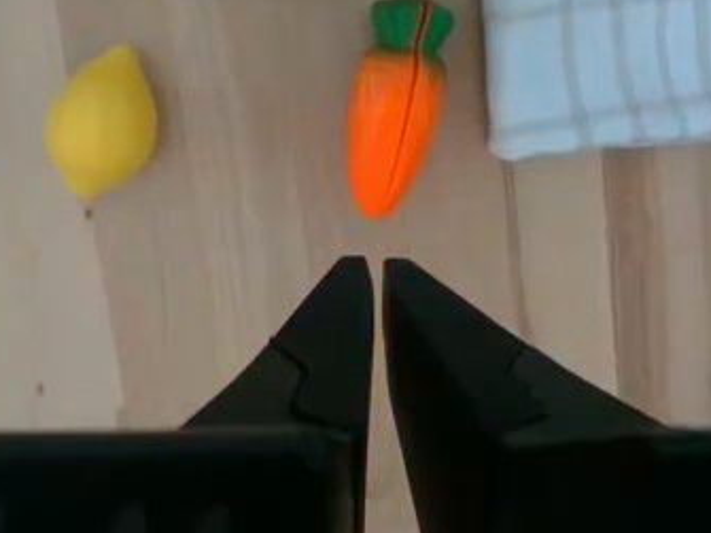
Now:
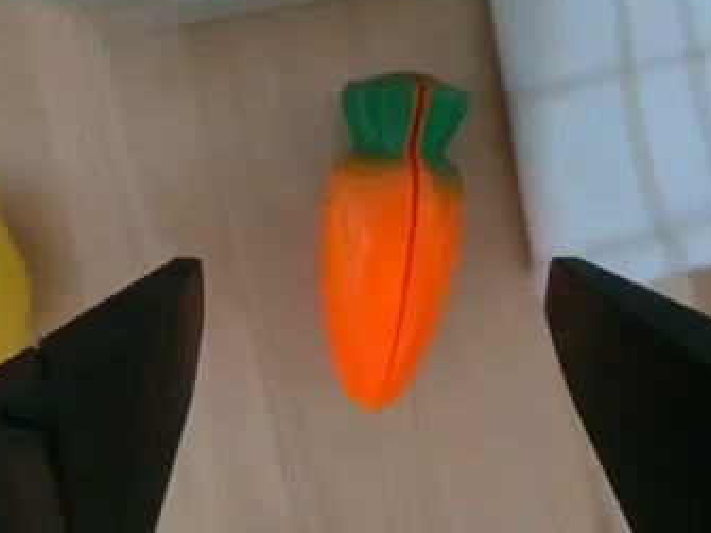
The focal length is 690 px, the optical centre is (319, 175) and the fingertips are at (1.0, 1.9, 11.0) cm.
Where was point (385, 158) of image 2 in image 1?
[397, 50]
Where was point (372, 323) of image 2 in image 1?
[379, 157]
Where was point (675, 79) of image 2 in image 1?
[600, 17]
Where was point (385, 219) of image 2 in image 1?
[393, 90]
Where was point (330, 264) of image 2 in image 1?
[355, 117]
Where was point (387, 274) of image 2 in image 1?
[391, 127]
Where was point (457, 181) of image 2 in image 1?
[443, 69]
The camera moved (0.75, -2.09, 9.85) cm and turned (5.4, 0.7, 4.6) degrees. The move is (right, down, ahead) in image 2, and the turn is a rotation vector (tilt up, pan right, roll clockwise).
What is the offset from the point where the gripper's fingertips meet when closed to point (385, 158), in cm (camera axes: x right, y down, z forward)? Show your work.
Same point in image 1: (397, 50)
Lens distortion: small
Without the rotation = (397, 50) rotated by (-5.4, -0.7, -4.6) degrees = (380, 111)
Shift in y = 111 - 158 = -47 px
Pixels from centre = 111 - 175 = -64 px
Depth = (focal length × move down - pixels from centre × move ahead) / shift = (690 × (-2.09) - (-64) × 9.85) / (-47) = (-1442.1 - (-630.4)) / (-47) = -811.7 / (-47) = 17.3 cm
Right of the camera = (x - centre x) × depth / focal length = (385 - 319) × 17.3 / 690 = 1.7 cm
Down from the camera = (y - centre y) × depth / focal length = (158 - 175) × 17.3 / 690 = -0.4 cm
Offset = (right, down, depth) - fingertips = (1.7, -0.4, 17.3) - (1.0, 1.9, 11.0) = (0.7, -2.3, 6.3) cm
Would closing now pinch that exact spot? no
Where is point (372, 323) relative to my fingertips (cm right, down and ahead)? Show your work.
Same point in image 1: (379, 157)
Lens distortion: small
Without the rotation = (379, 157) rotated by (-5.4, -0.7, -4.6) degrees = (372, 218)
Shift in y = 218 - 323 = -105 px
Pixels from centre = 218 - 175 = 43 px
Depth = (focal length × move down - pixels from centre × move ahead) / shift = (690 × (-2.09) - 43 × 9.85) / (-105) = (-1442.1 - 423.55) / (-105) = -1865.65 / (-105) = 17.8 cm
Right of the camera = (x - centre x) × depth / focal length = (372 - 319) × 17.8 / 690 = 1.4 cm
Down from the camera = (y - centre y) × depth / focal length = (323 - 175) × 17.8 / 690 = 3.8 cm
Offset = (right, down, depth) - fingertips = (1.4, 3.8, 17.8) - (1.0, 1.9, 11.0) = (0.4, 1.9, 6.8) cm
Would closing now pinch that exact spot? no
